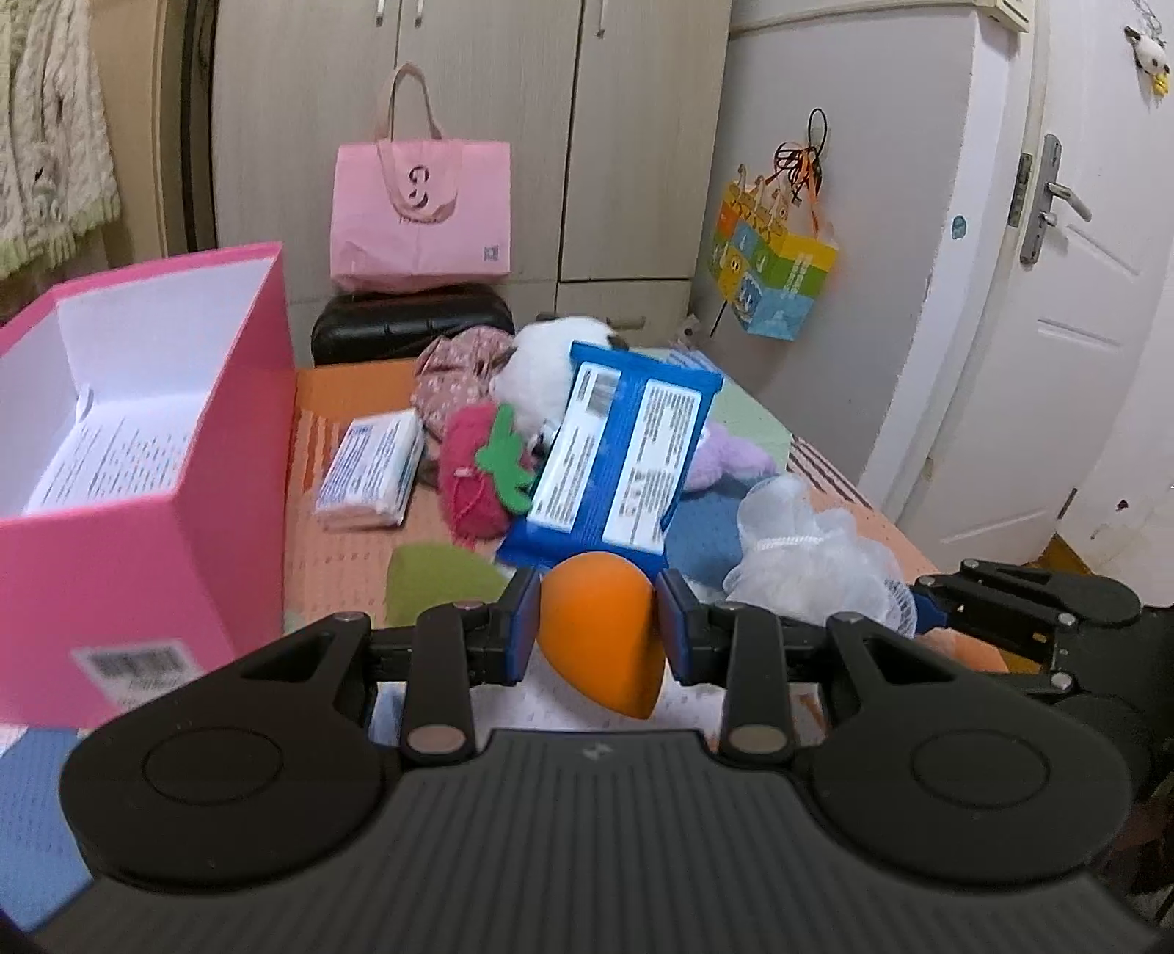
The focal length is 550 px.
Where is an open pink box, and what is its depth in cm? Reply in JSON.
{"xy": [140, 470], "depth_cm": 25.5}
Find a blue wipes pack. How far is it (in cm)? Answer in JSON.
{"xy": [624, 448], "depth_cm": 26.5}
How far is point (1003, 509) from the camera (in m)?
0.97
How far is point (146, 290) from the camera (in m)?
0.27
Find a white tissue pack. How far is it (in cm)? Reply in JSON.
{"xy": [371, 470], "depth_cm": 25.5}
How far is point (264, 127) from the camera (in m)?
0.71
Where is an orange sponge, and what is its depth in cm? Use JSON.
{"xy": [606, 632], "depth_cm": 14.8}
